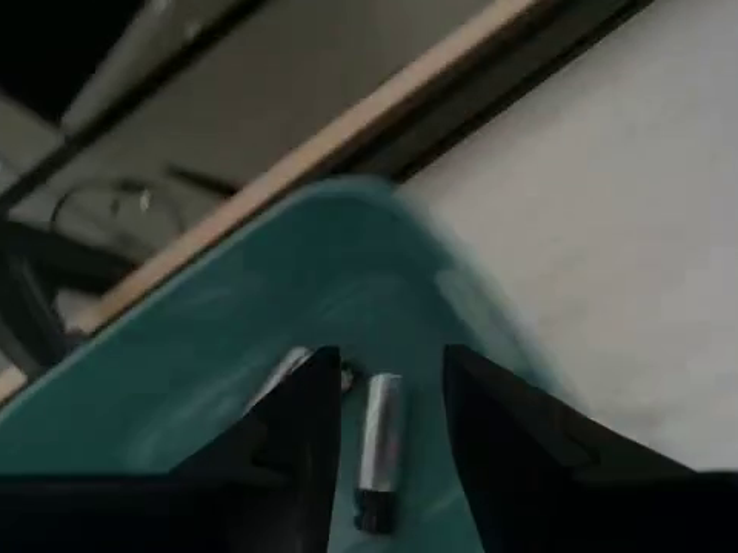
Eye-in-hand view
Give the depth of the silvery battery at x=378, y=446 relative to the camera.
155 mm
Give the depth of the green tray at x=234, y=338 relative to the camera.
172 mm
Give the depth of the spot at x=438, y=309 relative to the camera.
172 mm
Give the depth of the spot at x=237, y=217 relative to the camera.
188 mm
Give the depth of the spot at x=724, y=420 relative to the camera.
150 mm
